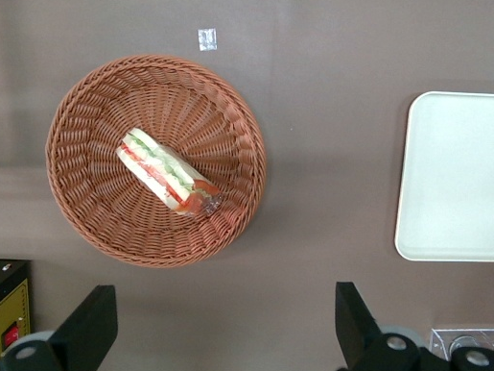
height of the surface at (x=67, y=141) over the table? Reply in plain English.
Its height is 40mm.

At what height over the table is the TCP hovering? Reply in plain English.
I'd estimate 397mm.

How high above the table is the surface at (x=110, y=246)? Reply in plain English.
Its height is 52mm.

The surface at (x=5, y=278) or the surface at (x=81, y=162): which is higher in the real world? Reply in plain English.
It's the surface at (x=5, y=278).

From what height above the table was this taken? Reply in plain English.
The camera is at 550mm.

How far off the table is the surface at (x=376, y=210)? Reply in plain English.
Its height is 0mm.

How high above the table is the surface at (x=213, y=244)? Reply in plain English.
It's 54mm up.

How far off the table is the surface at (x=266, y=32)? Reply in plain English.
It's 0mm up.

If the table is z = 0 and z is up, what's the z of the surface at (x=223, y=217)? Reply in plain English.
Its height is 32mm.

